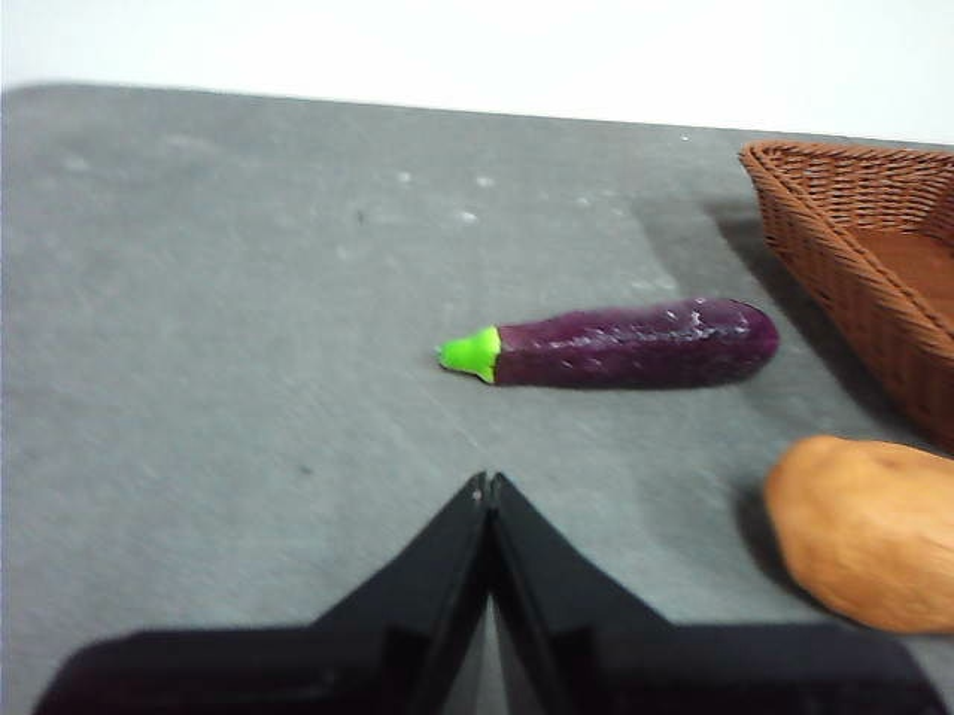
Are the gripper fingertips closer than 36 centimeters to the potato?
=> yes
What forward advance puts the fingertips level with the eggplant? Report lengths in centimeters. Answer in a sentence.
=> Ignoring sideways offset, the eggplant is ahead of the fingertips along the tool axis by 19.1 centimeters.
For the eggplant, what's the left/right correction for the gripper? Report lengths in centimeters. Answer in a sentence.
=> To line the gripper up with the eggplant, it needs to move 7.1 centimeters right.
